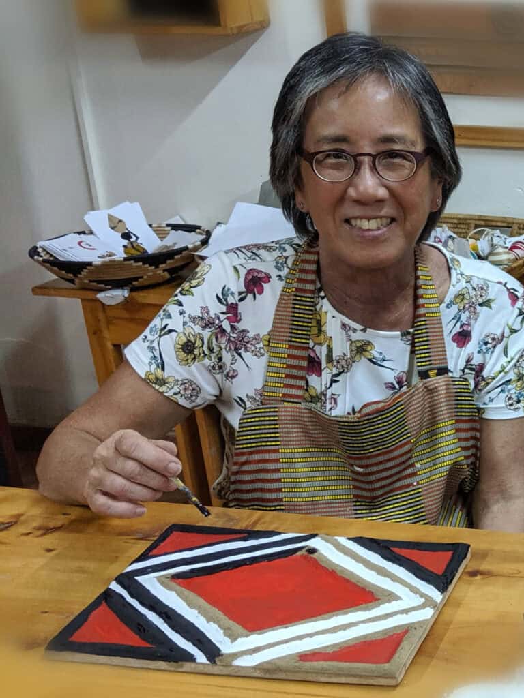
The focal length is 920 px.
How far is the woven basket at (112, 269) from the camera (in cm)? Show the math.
Endpoints: (32, 261), (209, 230)
Actual size ≈ 31.2 cm
Apparent size = √((209 − 32)² + (261 − 230)²) = 180 px
Distance from the camera = focal length × actual size / apparent size = 920 × 31.2 / 180 = 159.5 cm
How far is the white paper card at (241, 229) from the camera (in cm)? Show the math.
Endpoints: (199, 252), (294, 229)
Actual size ≈ 16.3 cm
Apparent size = √((294 − 199)² + (252 − 229)²) = 98 px
Distance from the camera = focal length × actual size / apparent size = 920 × 16.3 / 98 = 153.0 cm
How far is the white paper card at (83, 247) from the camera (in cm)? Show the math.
Endpoints: (38, 247), (113, 250)
Actual size ≈ 13.6 cm
Apparent size = √((113 − 38)² + (250 − 247)²) = 75 px
Distance from the camera = focal length × actual size / apparent size = 920 × 13.6 / 75 = 166.8 cm
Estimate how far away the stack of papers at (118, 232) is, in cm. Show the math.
Endpoints: (54, 257), (195, 233)
Actual size ≈ 26.4 cm
Apparent size = √((195 − 54)² + (257 − 233)²) = 143 px
Distance from the camera = focal length × actual size / apparent size = 920 × 26.4 / 143 = 169.8 cm
